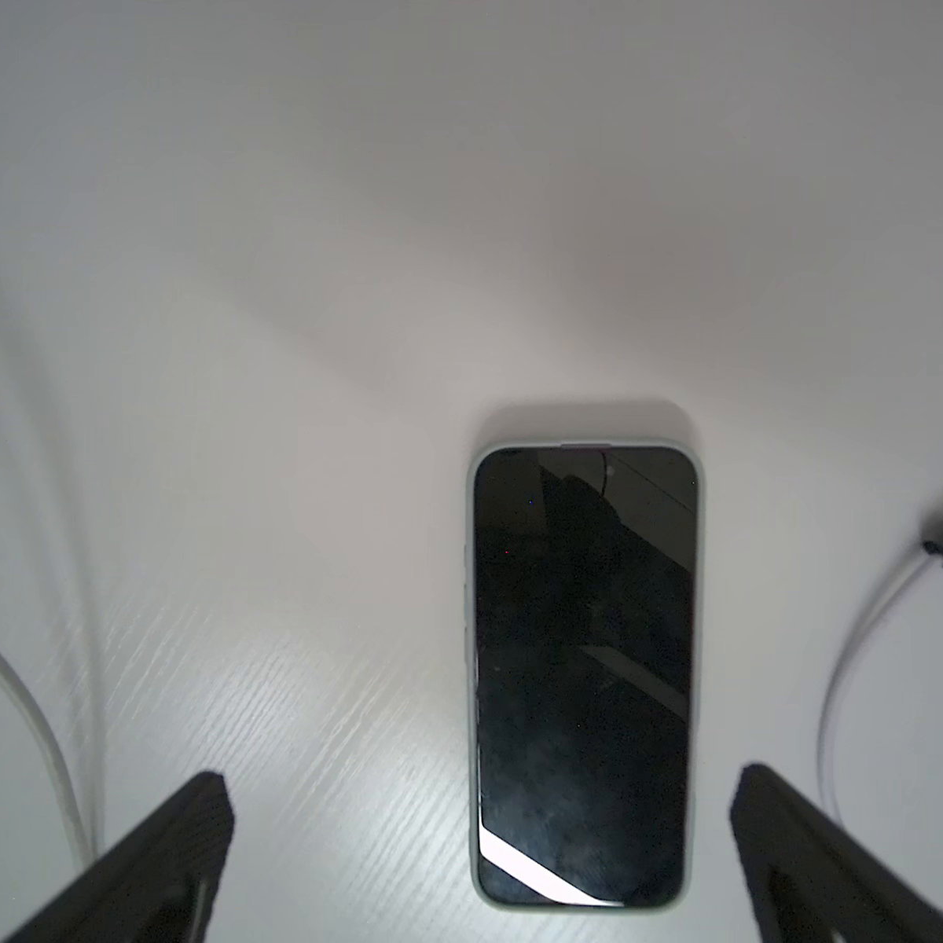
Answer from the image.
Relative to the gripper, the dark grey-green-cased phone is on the right.
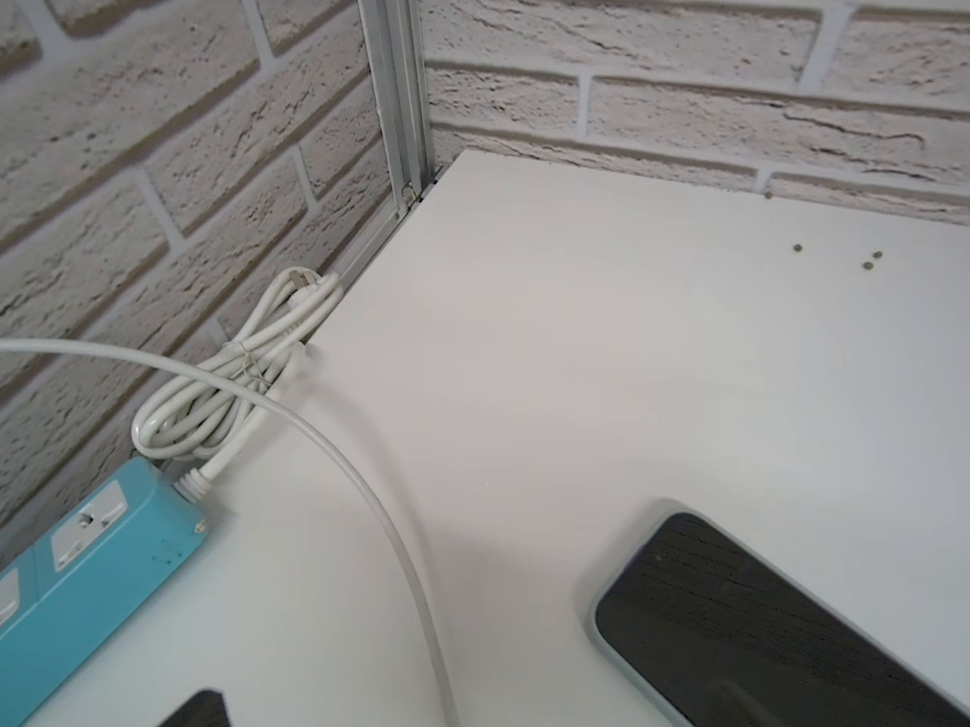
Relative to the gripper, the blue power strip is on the left.
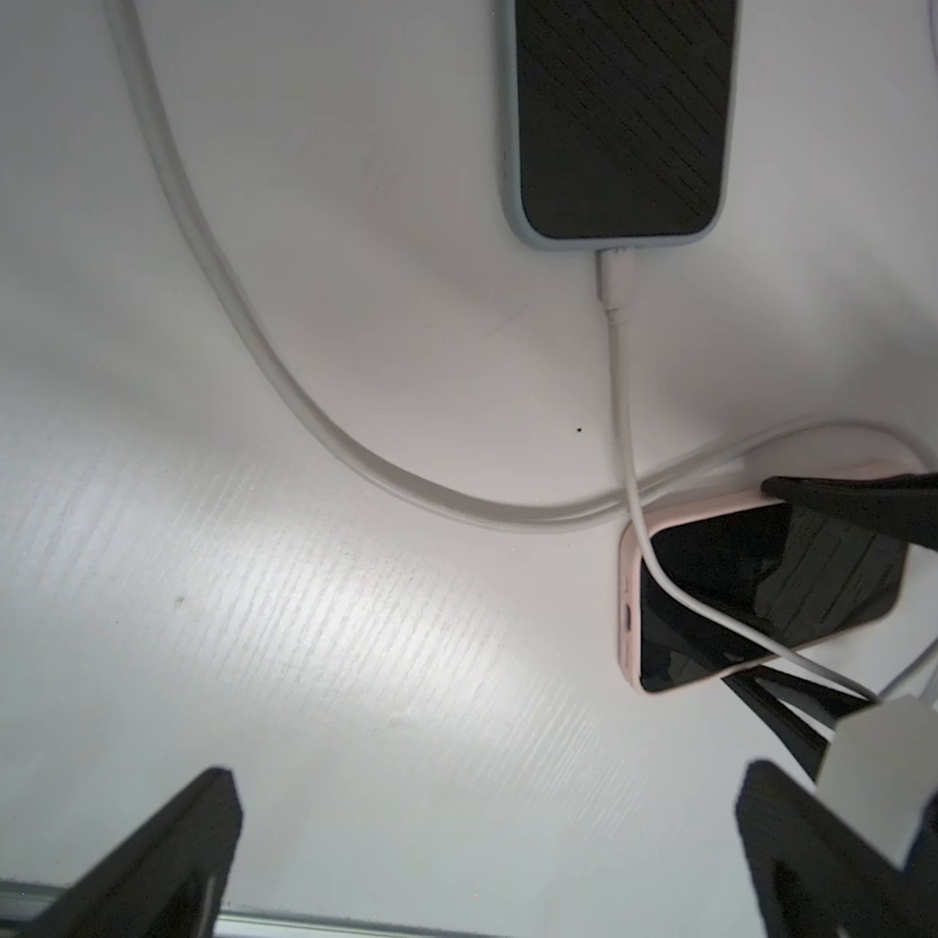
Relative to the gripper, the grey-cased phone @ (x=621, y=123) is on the right.
